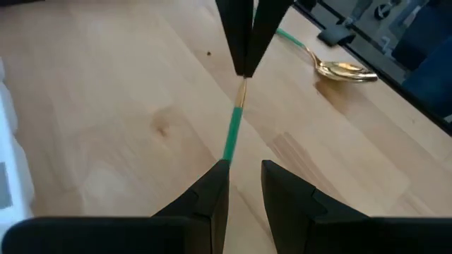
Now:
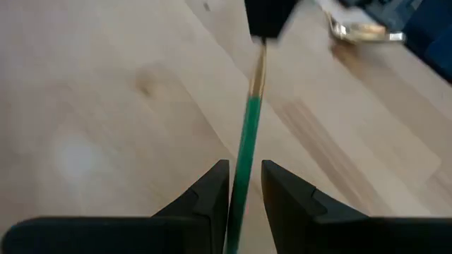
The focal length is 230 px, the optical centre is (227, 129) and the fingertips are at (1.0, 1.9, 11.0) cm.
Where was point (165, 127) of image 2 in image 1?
[177, 160]
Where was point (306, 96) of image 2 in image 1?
[292, 128]
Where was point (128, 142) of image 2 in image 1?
[148, 174]
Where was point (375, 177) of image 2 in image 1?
[351, 196]
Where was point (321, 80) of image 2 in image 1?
[306, 114]
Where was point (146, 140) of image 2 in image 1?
[162, 172]
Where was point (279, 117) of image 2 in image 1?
[270, 148]
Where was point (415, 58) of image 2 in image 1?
[394, 90]
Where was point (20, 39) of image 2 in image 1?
[63, 91]
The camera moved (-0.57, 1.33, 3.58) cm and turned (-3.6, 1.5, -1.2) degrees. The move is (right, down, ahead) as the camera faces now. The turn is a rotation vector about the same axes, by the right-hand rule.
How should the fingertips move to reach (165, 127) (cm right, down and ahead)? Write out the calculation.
In image 1: (177, 160)
Lens distortion: small
With the camera's turn undone = (177, 160) rotated by (3.6, -1.5, 1.2) degrees = (171, 144)
Parallax in y = 144 - 127 = 17 px
Pixels from centre = 144 - 129 = 15 px
Depth = (focal length × move down - pixels from centre × move ahead) / parallax = (230 × 1.33 - 15 × 3.58) / 17 = (305.9 - 53.7) / 17 = 252.2 / 17 = 14.8 cm
Right of the camera = (x - centre x) × depth / focal length = (165 - 227) × 14.8 / 230 = -4.0 cm
Down from the camera = (y - centre y) × depth / focal length = (127 - 129) × 14.8 / 230 = -0.1 cm
Offset = (right, down, depth) - fingertips = (-4.0, -0.1, 14.8) - (1.0, 1.9, 11.0) = (-5.0, -2.0, 3.8) cm
Between the fingers? no
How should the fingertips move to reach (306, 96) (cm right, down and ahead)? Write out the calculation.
In image 1: (292, 128)
Lens distortion: small
With the camera's turn undone = (292, 128) rotated by (3.6, -1.5, 1.2) degrees = (286, 115)
Parallax in x = 286 - 306 = -20 px
Pixels from centre = 286 - 227 = 59 px
Depth = (focal length × move right - pixels from centre × move ahead) / parallax = (230 × (-0.57) - 59 × 3.58) / (-20) = (-131.1 - 211.22) / (-20) = -342.32 / (-20) = 17.1 cm
Right of the camera = (x - centre x) × depth / focal length = (306 - 227) × 17.1 / 230 = 5.9 cm
Down from the camera = (y - centre y) × depth / focal length = (96 - 129) × 17.1 / 230 = -2.5 cm
Offset = (right, down, depth) - fingertips = (5.9, -2.5, 17.1) - (1.0, 1.9, 11.0) = (4.9, -4.4, 6.1) cm
Between the fingers? no
